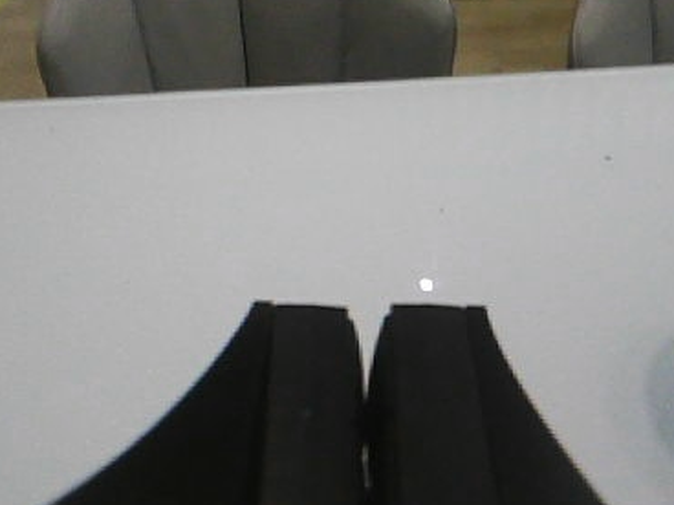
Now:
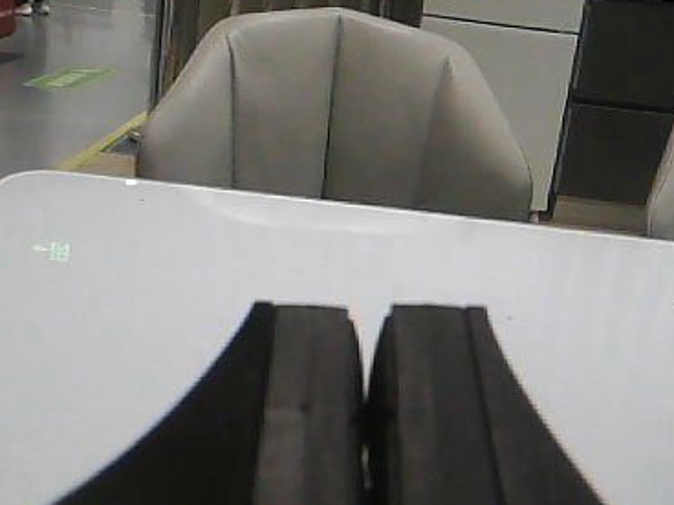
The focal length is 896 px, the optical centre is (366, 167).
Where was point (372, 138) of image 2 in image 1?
out of view
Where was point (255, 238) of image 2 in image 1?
[177, 155]
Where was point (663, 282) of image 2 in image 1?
[591, 127]
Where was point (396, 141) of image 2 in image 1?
out of view
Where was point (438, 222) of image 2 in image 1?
[362, 92]
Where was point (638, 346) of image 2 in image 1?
[568, 217]
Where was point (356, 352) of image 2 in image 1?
on the gripper
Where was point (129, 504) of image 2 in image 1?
on the gripper
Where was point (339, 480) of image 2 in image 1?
on the gripper
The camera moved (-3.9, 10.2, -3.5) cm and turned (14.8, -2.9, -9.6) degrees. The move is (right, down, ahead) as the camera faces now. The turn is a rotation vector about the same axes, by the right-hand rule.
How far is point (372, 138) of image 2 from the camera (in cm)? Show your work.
In image 1: out of view, so can't triangulate
Depth ≈ 119.6 cm
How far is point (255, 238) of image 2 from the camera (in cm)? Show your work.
In image 1: (177, 155)
Lens distortion: small
Corrected for the turn = (177, 155) rotated by (-14.8, 2.9, 9.6) degrees = (205, 360)
Parallax in y = 360 - 238 = 122 px
Pixels from centre = 360 - 167 = 193 px
Depth = (focal length · move down - pixels from centre · move ahead) / parallax = (896 · 10.2 - 193 · (-3.5)) / 122 = (9139.2 - (-675.5)) / 122 = 9814.7 / 122 = 80.4 cm
